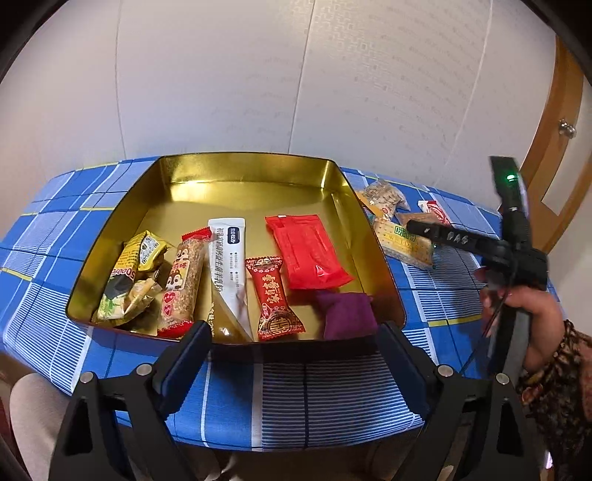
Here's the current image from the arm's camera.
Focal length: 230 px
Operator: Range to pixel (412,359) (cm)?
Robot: 7.5 cm
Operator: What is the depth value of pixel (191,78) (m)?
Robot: 0.300 m
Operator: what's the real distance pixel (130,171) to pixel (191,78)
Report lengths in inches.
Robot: 8.5 in
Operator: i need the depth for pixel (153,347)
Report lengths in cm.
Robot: 13.3 cm
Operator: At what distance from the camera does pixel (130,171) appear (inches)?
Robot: 13.4 in
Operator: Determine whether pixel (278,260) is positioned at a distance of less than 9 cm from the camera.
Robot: No
